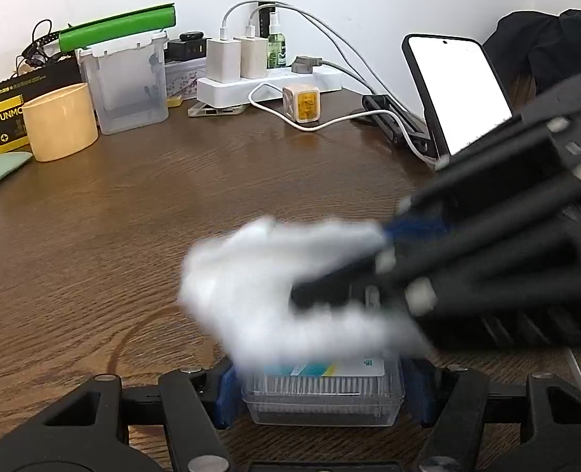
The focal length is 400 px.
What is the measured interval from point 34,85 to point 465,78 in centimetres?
54.2

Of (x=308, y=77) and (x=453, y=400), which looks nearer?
(x=453, y=400)

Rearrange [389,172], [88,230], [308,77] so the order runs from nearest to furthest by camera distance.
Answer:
[88,230], [389,172], [308,77]

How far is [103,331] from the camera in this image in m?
0.180

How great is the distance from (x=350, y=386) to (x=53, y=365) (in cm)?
14.4

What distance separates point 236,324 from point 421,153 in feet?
0.825

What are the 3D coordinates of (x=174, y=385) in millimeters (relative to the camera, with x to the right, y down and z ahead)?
(-30, 36, 90)

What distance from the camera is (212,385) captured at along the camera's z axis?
0.326 ft

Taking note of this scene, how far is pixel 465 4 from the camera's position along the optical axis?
717mm

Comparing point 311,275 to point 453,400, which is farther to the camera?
point 311,275

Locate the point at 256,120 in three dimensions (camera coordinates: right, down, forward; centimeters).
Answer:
(-4.1, -13.5, 44.5)

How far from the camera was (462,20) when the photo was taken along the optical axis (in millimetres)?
738

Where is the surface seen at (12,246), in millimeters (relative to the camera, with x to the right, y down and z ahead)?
(-220, 5, 254)

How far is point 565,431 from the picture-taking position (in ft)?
0.180

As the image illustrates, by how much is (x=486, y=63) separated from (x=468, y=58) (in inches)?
0.64

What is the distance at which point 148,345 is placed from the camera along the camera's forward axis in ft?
0.563

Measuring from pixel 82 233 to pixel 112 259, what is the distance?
0.174 feet

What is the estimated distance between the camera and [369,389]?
0.377 ft

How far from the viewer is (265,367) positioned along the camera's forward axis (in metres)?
0.117

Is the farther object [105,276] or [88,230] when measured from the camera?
[88,230]

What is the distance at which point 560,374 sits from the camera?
14.0 cm

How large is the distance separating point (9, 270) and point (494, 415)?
0.967ft

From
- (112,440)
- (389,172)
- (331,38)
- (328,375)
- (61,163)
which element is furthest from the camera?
(331,38)
